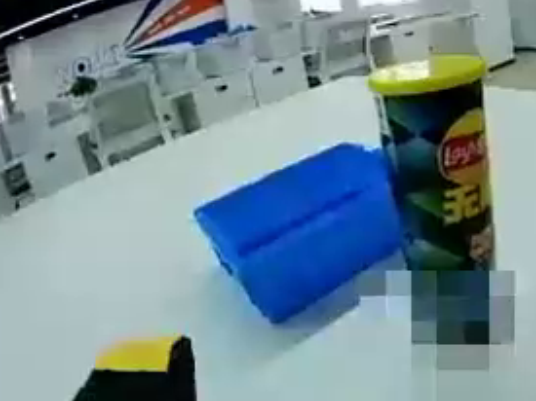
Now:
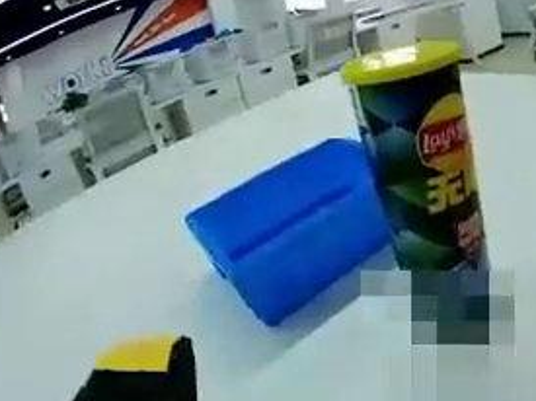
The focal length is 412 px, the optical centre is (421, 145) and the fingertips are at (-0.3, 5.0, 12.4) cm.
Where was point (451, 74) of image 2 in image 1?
[474, 90]
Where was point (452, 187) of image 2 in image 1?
[468, 200]
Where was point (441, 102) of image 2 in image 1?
[464, 116]
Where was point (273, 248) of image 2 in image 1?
[282, 247]
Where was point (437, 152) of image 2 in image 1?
[457, 165]
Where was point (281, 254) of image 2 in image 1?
[289, 253]
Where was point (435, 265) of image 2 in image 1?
[443, 270]
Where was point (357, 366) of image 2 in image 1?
[361, 366]
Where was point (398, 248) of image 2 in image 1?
[409, 255]
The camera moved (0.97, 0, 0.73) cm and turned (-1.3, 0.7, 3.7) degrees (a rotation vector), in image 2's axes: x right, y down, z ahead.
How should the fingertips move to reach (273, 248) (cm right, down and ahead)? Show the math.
Same point in image 1: (282, 247)
Lens distortion: too large to triangulate
Depth ≈ 31.6 cm
Right of the camera ≈ -12.2 cm
Down from the camera ≈ 8.5 cm
Offset = (right, down, depth) − fingertips = (-12.2, 8.5, 31.6) − (-0.3, 5.0, 12.4) = (-11.9, 3.5, 19.2) cm
Would the fingertips close on that exact spot? no
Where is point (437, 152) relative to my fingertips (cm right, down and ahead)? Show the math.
Same point in image 1: (457, 165)
Lens distortion: small
Corrected for the turn = (457, 165) rotated by (1.3, -0.7, -3.7) degrees = (453, 153)
Disparity in x = 453 − 437 = 16 px
Pixels from centre = 453 − 421 = 32 px
Depth = (focal length × move right − pixels from centre × move ahead) ÷ disparity = (412 × 0.97 − 32 × 0.73) ÷ 16 = (399.64 − 23.36) ÷ 16 = 376.28 ÷ 16 = 23.5 cm
Right of the camera = (x − centre x) × depth ÷ focal length = (437 − 421) × 23.5 ÷ 412 = 0.9 cm
Down from the camera = (y − centre y) × depth ÷ focal length = (152 − 145) × 23.5 ÷ 412 = 0.4 cm
Offset = (right, down, depth) − fingertips = (0.9, 0.4, 23.5) − (-0.3, 5.0, 12.4) = (1.2, -4.6, 11.1) cm
Would the fingertips close on that exact spot? no
